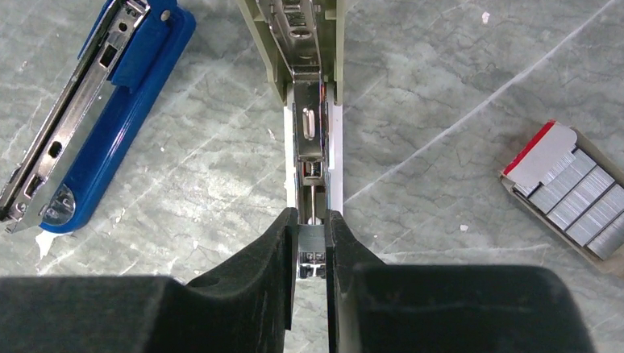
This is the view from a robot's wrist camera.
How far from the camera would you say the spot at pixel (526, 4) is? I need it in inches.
6.4 in.
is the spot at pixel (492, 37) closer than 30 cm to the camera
Yes.
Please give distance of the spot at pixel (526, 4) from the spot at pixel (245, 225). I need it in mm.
186 mm.
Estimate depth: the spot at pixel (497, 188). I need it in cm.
18.2 cm.
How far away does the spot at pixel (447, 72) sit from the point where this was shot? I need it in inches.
6.9 in.
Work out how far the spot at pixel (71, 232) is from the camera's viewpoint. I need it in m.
0.219 m.
